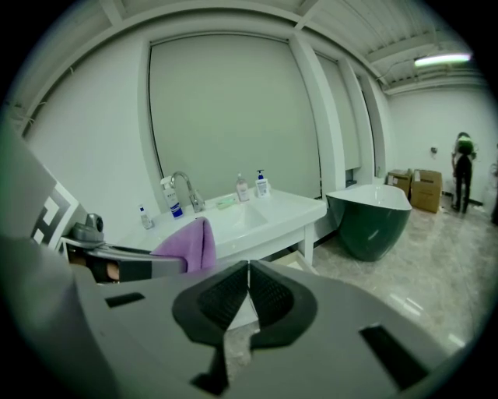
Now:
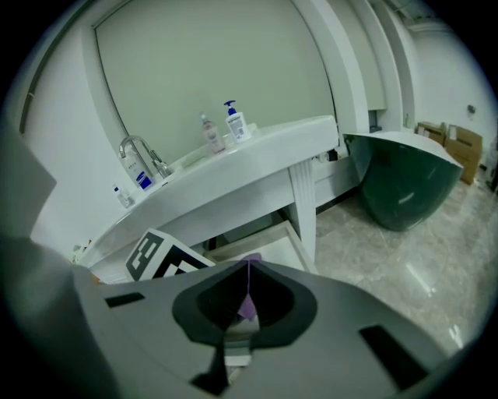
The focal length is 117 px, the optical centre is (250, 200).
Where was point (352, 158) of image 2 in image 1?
[332, 210]
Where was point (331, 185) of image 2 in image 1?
[316, 230]
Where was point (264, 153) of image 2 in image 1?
[301, 218]
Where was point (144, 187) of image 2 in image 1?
[176, 216]
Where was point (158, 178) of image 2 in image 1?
[189, 210]
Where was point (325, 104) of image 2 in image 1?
[313, 164]
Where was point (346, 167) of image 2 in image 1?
[327, 215]
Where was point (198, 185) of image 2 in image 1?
[277, 229]
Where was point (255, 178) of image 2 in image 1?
[297, 228]
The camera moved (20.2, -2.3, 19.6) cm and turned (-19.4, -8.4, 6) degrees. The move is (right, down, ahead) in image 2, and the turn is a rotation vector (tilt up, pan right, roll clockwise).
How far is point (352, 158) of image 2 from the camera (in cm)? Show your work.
Same point in image 1: (332, 210)
Lens distortion: too large to triangulate
Depth by eye ≈ 54.9 cm
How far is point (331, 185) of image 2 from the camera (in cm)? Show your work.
Same point in image 1: (316, 230)
Lens distortion: too large to triangulate
Depth by eye ≈ 83.3 cm
